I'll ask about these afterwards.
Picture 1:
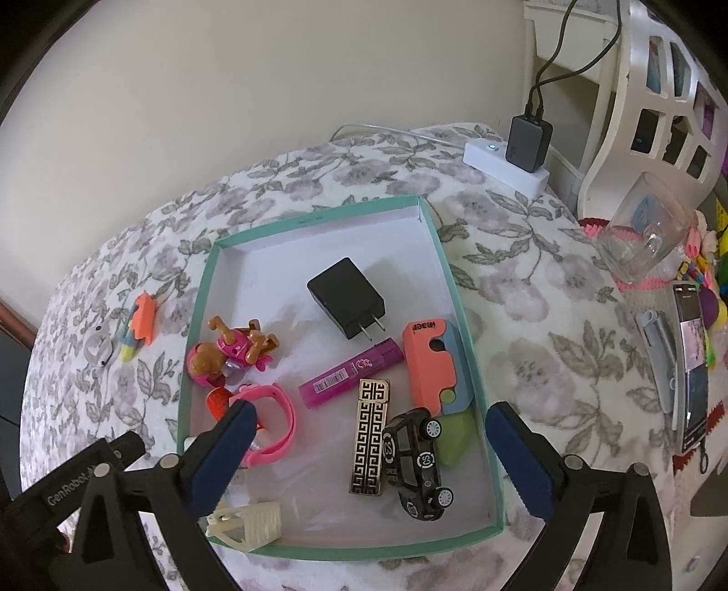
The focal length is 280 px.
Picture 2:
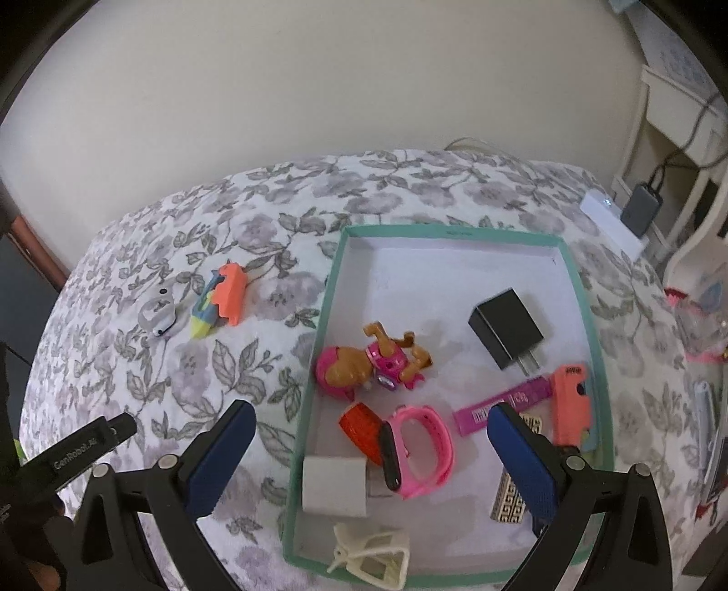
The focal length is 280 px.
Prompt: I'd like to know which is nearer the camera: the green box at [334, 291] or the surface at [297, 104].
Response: the green box at [334, 291]

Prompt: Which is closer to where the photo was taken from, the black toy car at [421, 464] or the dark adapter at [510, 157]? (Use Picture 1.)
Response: the black toy car

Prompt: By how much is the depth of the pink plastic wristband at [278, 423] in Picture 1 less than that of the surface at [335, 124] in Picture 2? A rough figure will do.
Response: 20 cm

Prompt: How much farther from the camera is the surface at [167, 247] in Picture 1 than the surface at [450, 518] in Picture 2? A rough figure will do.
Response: 19 cm

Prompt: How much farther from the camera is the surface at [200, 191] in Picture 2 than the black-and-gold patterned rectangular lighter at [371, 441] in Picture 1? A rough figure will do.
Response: 28 cm

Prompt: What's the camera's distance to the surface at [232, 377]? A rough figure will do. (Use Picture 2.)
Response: 24 cm

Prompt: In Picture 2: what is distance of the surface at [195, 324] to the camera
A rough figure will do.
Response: 26 cm

